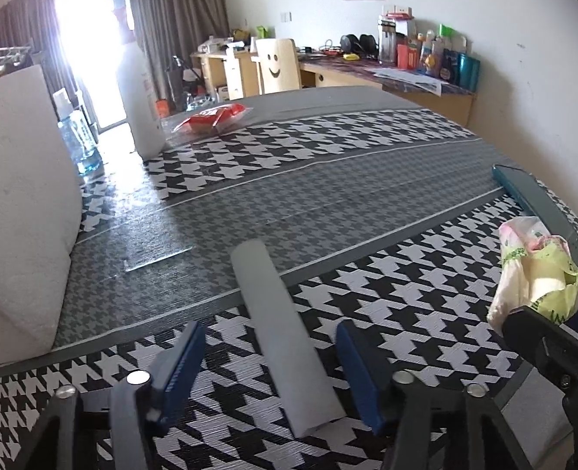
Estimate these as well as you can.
point (x=100, y=126) rearward offset from point (x=487, y=216): 103 in
sensor-to-point (x=81, y=338) distance: 5 in
larger camera distance point (x=348, y=32) or point (x=244, y=236): Point (x=348, y=32)
lens-to-point (x=308, y=62) distance: 34 in
camera-to-point (x=293, y=312) distance: 5 in
point (x=308, y=62) / point (x=81, y=338) distance: 41 in
direct distance point (x=487, y=216)–point (x=293, y=312): 8 in
